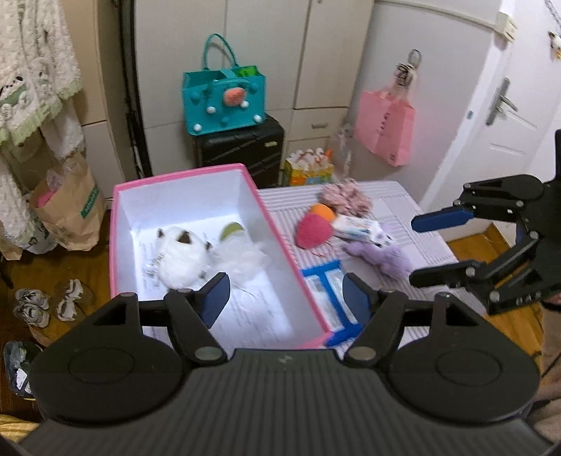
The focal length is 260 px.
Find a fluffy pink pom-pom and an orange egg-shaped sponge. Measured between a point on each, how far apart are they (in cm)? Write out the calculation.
Fluffy pink pom-pom: pixel (343, 196), depth ≈ 48.1 cm
Orange egg-shaped sponge: pixel (320, 209), depth ≈ 45.2 cm
Difference across the image ≈ 5.5 cm
Depth difference = 48.1 - 45.2 = 2.9 cm
Total distance = √(difference across the image² + depth difference²) = √(5.5² + 2.9²) = 6.2 cm
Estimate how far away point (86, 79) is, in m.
0.713
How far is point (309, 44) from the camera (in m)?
0.943
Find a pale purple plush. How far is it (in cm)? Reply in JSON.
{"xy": [392, 262], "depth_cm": 39.8}
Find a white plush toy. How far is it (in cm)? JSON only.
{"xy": [182, 252], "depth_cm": 31.4}
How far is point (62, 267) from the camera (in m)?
0.917
